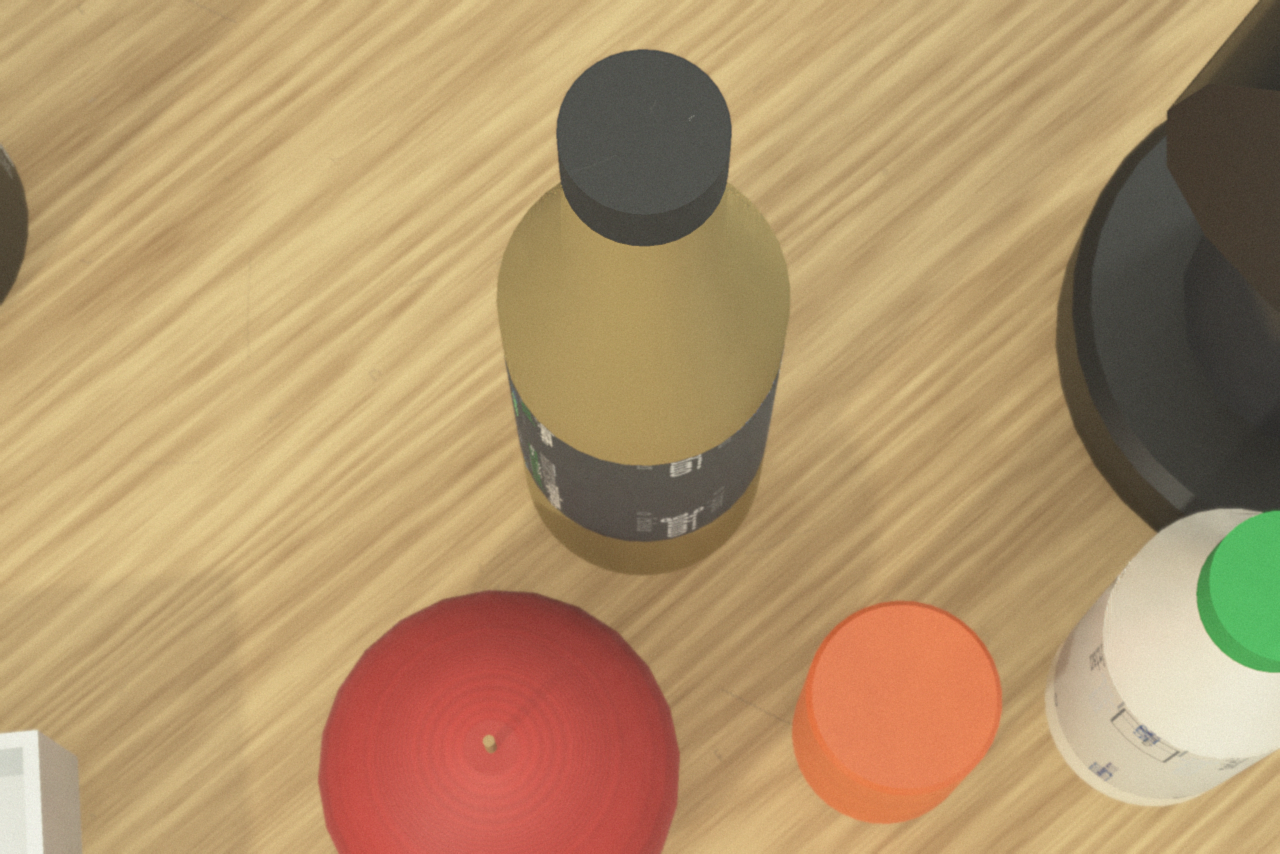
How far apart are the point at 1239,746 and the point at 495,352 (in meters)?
0.224

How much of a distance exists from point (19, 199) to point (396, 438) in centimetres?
11.3

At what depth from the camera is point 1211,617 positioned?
52.6 cm

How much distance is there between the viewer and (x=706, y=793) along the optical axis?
660mm

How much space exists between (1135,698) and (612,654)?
4.64 inches

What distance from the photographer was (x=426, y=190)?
699mm

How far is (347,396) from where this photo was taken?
68.5 cm

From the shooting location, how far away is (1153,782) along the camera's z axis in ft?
2.038

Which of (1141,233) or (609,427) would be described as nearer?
(609,427)

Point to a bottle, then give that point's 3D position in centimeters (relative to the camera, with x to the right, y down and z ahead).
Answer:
[643, 322], at (0.1, -2.0, 50.8)

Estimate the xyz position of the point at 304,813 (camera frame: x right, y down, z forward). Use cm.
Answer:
(-8.2, 9.5, 65.8)

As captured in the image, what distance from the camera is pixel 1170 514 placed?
2.143 feet

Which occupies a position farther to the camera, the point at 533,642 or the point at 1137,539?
the point at 1137,539

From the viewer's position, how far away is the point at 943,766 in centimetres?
60.1

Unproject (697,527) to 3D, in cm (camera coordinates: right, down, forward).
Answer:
(1.4, 2.4, 63.3)

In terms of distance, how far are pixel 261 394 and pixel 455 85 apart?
97 millimetres

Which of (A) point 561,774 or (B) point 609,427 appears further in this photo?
(A) point 561,774

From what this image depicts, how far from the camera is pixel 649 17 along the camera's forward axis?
0.711 metres
